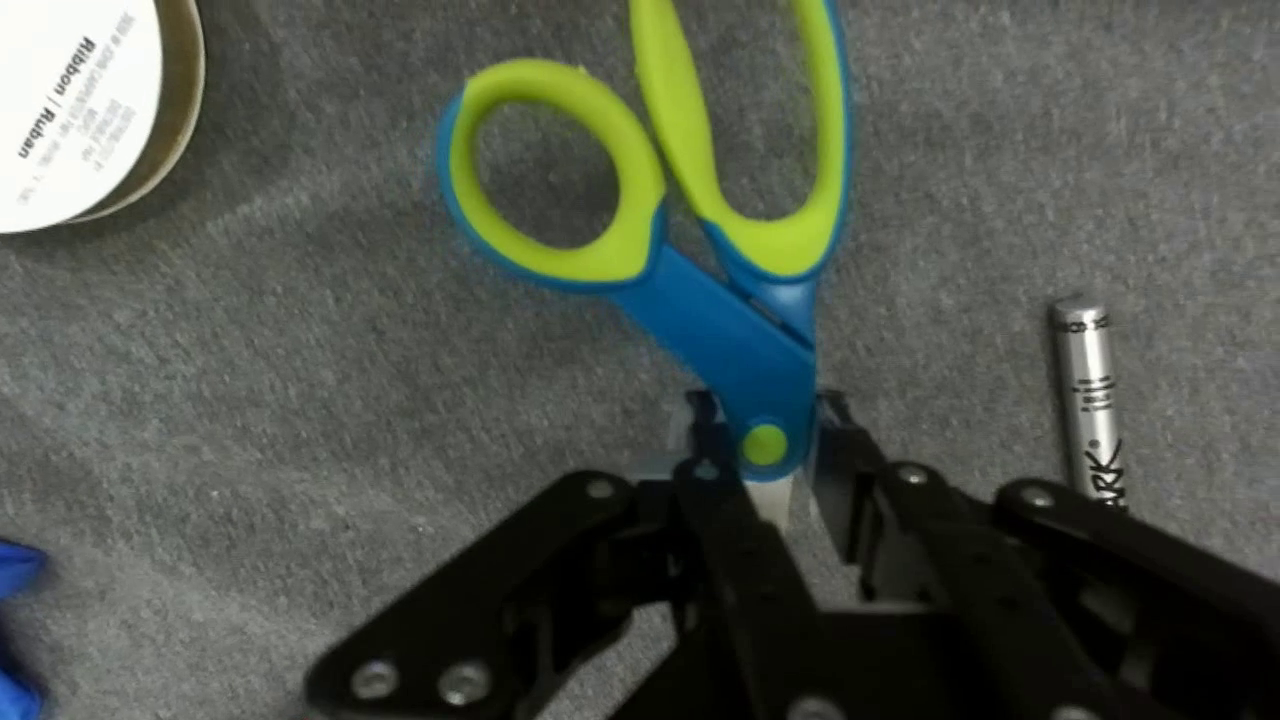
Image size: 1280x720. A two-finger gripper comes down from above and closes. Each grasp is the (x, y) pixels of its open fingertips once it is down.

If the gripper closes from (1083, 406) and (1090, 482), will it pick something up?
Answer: No

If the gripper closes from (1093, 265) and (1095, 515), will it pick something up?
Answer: Yes

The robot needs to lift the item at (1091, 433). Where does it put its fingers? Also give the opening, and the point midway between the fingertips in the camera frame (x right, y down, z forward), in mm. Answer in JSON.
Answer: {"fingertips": [[1074, 268], [1094, 516]], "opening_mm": 87, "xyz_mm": [145, 12, 239]}

